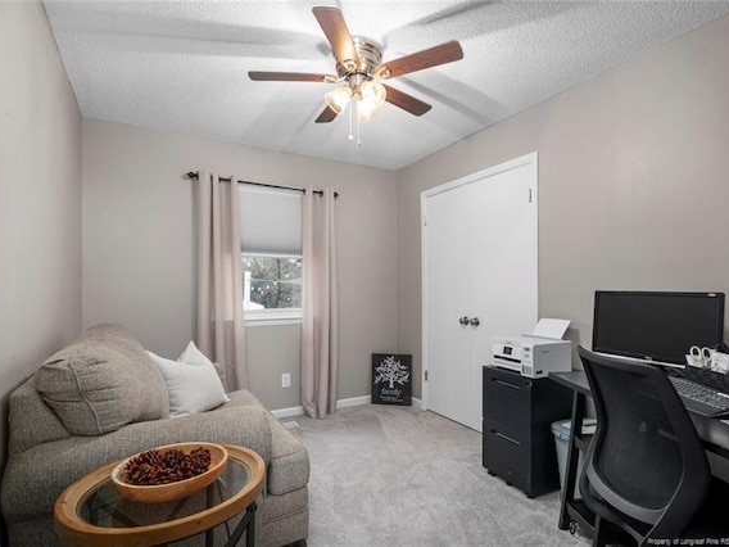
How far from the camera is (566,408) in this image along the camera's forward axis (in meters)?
2.34

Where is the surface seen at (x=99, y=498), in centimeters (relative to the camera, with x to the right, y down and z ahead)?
(-76, 65, 113)

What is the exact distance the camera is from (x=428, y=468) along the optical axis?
101 inches

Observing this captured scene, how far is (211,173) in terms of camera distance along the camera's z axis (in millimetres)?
3301

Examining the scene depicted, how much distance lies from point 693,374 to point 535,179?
1594mm

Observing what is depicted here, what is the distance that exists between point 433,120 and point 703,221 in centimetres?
188

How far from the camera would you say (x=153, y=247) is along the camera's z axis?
3.21 meters

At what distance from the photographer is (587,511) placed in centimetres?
185

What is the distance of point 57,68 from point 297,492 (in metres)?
2.52

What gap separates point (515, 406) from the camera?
231 centimetres

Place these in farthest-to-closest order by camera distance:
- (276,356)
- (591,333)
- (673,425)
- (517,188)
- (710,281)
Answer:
(276,356)
(517,188)
(591,333)
(710,281)
(673,425)

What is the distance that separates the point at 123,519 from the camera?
1.03 m

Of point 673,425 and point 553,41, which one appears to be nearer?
point 673,425

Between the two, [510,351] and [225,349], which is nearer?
[510,351]

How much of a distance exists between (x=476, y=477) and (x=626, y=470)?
1294 mm

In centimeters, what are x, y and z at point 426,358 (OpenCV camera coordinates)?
(62, 85, 382)

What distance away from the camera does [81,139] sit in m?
2.96

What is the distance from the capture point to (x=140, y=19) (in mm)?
1912

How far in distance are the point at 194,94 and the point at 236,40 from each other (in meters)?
0.75

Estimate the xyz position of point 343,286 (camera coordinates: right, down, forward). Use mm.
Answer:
(-213, 139, 3963)

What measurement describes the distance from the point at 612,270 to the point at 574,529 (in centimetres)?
143

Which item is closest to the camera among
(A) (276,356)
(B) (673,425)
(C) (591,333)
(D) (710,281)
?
(B) (673,425)

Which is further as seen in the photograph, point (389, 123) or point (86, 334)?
point (389, 123)
